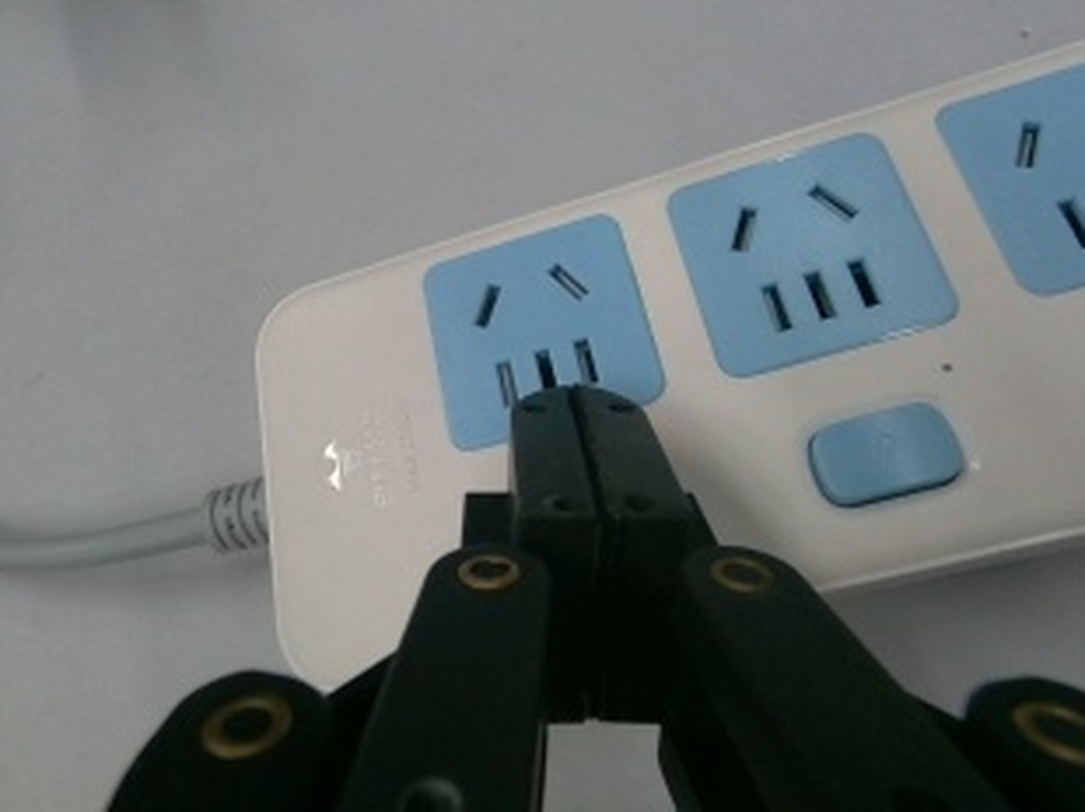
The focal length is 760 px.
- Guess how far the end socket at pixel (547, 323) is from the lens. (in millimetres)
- I'd say 122 mm.
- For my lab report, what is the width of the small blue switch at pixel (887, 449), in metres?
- That'd be about 0.011 m.
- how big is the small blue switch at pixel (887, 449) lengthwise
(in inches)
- I'd put the small blue switch at pixel (887, 449) at 0.7 in.
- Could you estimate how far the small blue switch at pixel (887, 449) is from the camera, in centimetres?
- Close to 10.2 cm.
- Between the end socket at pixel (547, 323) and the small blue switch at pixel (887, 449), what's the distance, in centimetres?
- I'd say 5.2 cm.
